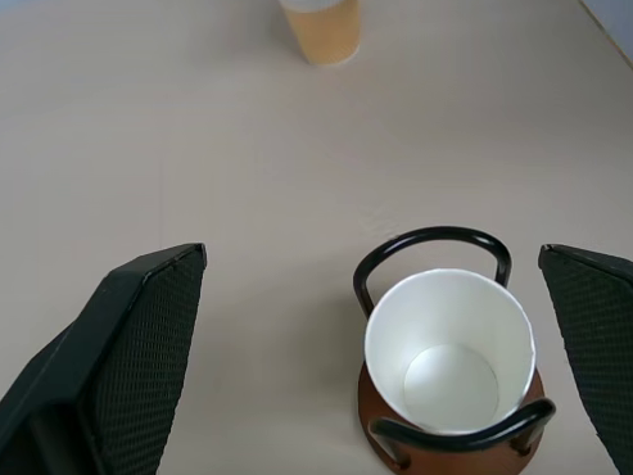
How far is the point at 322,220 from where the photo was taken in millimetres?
367

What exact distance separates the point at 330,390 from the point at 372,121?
8.37 inches

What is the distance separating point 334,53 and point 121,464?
0.419m

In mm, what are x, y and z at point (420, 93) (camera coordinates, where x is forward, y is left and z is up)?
(407, -84, 118)

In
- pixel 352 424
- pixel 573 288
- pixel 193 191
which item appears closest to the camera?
pixel 573 288

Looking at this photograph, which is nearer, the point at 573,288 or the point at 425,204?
the point at 573,288

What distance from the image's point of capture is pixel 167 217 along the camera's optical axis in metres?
0.404

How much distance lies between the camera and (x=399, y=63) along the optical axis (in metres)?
0.429

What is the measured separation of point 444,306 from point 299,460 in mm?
126

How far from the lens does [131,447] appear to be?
2.72 inches

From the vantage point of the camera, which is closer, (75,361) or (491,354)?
(75,361)

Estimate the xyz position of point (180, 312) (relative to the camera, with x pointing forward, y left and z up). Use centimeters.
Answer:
(8.9, 2.4, -1.3)

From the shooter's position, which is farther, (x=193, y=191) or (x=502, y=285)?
(x=193, y=191)

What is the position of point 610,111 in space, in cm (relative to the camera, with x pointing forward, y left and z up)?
(36.3, -21.4, 9.2)

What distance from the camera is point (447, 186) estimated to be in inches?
14.11

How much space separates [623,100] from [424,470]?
296 mm

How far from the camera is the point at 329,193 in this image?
378 mm

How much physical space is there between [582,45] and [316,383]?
1.102 ft

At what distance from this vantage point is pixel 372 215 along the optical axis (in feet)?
1.181

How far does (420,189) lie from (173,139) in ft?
0.736

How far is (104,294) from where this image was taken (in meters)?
0.073

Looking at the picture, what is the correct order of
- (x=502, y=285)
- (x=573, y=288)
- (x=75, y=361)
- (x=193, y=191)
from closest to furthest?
(x=75, y=361) < (x=573, y=288) < (x=502, y=285) < (x=193, y=191)

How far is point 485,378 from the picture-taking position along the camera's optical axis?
278 millimetres
